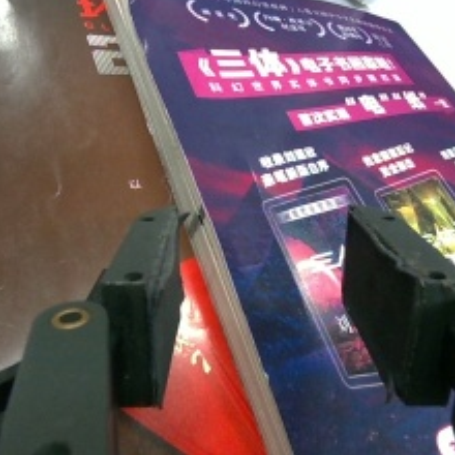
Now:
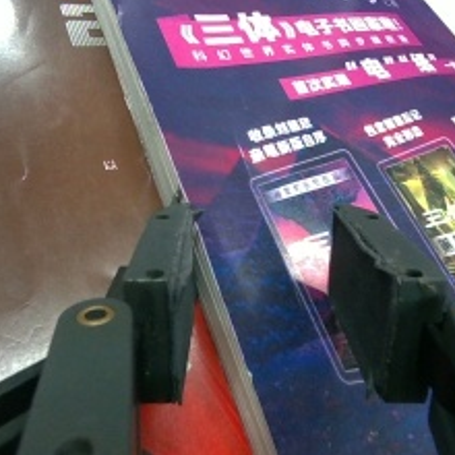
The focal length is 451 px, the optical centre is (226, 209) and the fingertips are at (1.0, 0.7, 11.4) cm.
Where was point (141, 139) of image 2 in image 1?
[163, 162]
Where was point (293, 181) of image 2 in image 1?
[300, 205]
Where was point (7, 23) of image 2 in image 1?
[40, 51]
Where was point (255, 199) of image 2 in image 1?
[267, 220]
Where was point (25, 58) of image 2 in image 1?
[57, 84]
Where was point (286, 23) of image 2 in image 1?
[292, 60]
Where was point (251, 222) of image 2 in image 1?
[264, 240]
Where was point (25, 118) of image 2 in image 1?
[58, 139]
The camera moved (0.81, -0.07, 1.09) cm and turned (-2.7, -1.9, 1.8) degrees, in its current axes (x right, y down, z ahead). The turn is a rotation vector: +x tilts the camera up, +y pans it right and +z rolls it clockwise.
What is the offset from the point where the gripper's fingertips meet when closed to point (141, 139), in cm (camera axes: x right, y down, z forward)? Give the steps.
Same point in image 1: (163, 162)
Lens distortion: small
With the camera's turn undone = (163, 162) rotated by (2.7, 1.9, -1.8) degrees = (176, 142)
Parallax in x = 176 − 141 = 35 px
Pixels from centre = 176 − 226 = -50 px
Depth = (focal length × move right − pixels from centre × move ahead) / parallax = (451 × 0.81 − (-50) × 1.09) / 35 = (365.31 − (-54.5)) / 35 = 419.81 / 35 = 12.0 cm
Right of the camera = (x − centre x) × depth / focal length = (141 − 226) × 12.0 / 451 = -2.3 cm
Down from the camera = (y − centre y) × depth / focal length = (139 − 209) × 12.0 / 451 = -1.9 cm
From the fingertips = (right, down, depth) − fingertips = (-2.3, -1.9, 12.0) − (1.0, 0.7, 11.4) = (-3.3, -2.6, 0.6) cm
Would closing now pinch that exact spot? no
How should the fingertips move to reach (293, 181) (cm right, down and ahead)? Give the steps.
Same point in image 1: (300, 205)
Lens distortion: small
With the camera's turn undone = (300, 205) rotated by (2.7, 1.9, -1.8) degrees = (315, 181)
Parallax in x = 315 − 293 = 22 px
Pixels from centre = 315 − 226 = 89 px
Depth = (focal length × move right − pixels from centre × move ahead) / parallax = (451 × 0.81 − 89 × 1.09) / 22 = (365.31 − 97.01) / 22 = 268.3 / 22 = 12.2 cm
Right of the camera = (x − centre x) × depth / focal length = (293 − 226) × 12.2 / 451 = 1.8 cm
Down from the camera = (y − centre y) × depth / focal length = (181 − 209) × 12.2 / 451 = -0.8 cm
From the fingertips = (right, down, depth) − fingertips = (1.8, -0.8, 12.2) − (1.0, 0.7, 11.4) = (0.8, -1.5, 0.8) cm
Would closing now pinch that exact spot? maybe
